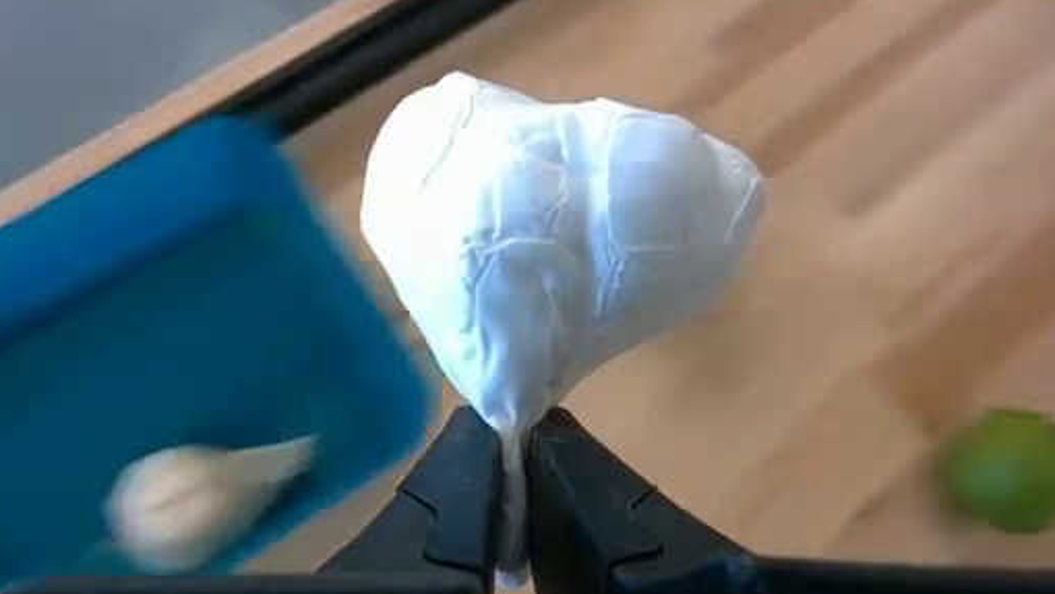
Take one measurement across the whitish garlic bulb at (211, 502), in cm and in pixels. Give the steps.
Real size ≈ 3.4 cm
Opposite edges: (208, 448), (215, 553)
Size in pixels = sqrt((215 - 208)^2 + (553 - 448)^2) = 105 px
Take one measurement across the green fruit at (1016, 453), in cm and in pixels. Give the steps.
Real size ≈ 4.8 cm
Opposite edges: (1016, 410), (1016, 532)
Size in pixels = 532 - 410 = 122 px
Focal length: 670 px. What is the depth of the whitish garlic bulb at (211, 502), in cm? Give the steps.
Distance from the camera = focal length * real size / size in pixels = 670 * 3.4 / 105 = 21.7 cm
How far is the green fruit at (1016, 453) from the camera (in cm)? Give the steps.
Distance from the camera = focal length * real size / size in pixels = 670 * 4.8 / 122 = 26.4 cm
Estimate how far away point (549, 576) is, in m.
0.077
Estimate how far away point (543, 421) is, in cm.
9.7
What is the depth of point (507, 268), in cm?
8.9
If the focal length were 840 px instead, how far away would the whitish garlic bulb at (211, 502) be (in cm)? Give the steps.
Distance from the camera = focal length * real size / size in pixels = 840 * 3.4 / 105 = 27.2 cm
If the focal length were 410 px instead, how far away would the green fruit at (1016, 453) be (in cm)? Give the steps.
Distance from the camera = focal length * real size / size in pixels = 410 * 4.8 / 122 = 16.1 cm
